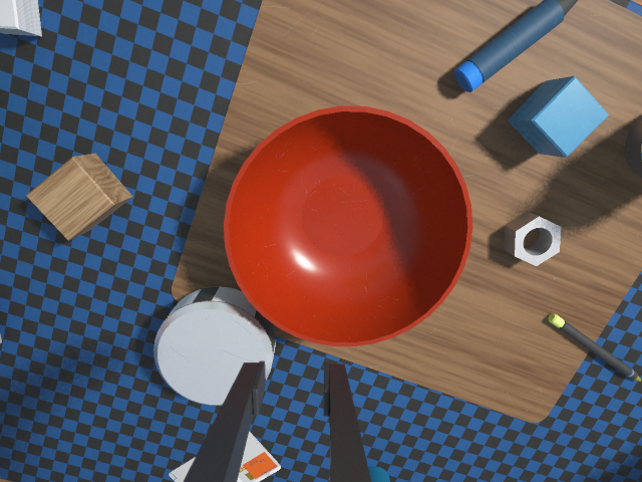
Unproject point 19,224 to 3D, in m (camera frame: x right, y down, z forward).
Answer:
(-0.219, -0.012, 0.297)

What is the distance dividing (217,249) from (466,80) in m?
0.206

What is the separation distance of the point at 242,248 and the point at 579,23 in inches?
10.35

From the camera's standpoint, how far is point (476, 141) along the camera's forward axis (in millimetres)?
286

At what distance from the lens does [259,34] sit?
26.4 cm

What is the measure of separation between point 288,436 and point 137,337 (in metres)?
0.152

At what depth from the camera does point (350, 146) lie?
27.2cm

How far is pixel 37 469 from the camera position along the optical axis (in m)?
0.359

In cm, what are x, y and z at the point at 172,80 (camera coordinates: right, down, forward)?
(-9.9, -10.6, 27.2)

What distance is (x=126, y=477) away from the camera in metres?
0.363

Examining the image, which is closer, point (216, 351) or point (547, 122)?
point (547, 122)

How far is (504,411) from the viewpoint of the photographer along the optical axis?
0.350 metres

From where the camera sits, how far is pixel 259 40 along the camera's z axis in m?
0.265

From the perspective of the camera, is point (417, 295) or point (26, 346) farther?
point (26, 346)

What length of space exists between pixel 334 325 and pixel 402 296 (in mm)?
51

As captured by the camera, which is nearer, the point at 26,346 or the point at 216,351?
the point at 216,351

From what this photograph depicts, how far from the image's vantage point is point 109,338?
324 millimetres
